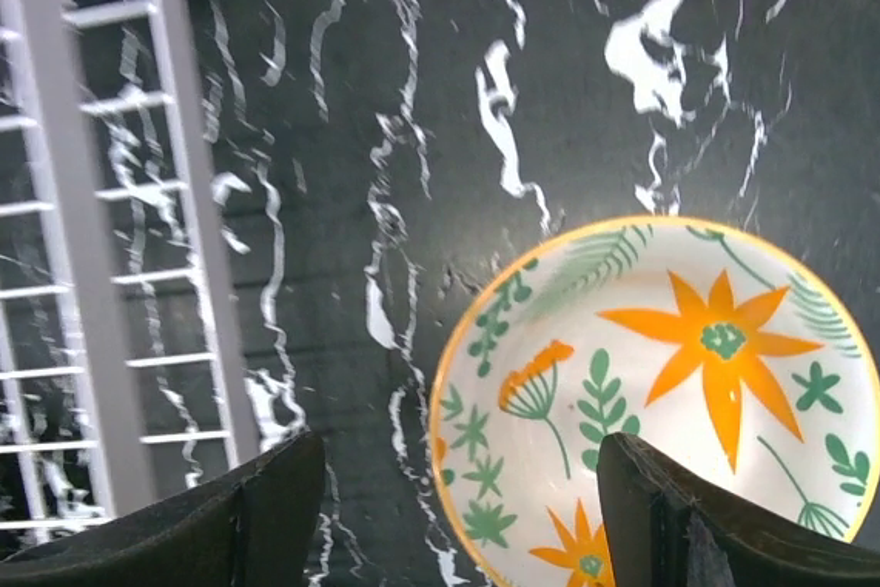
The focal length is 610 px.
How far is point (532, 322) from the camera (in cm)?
19.0
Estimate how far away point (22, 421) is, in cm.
25.4
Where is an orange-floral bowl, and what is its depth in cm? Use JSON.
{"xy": [675, 332], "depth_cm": 20.2}
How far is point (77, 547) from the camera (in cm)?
7.6
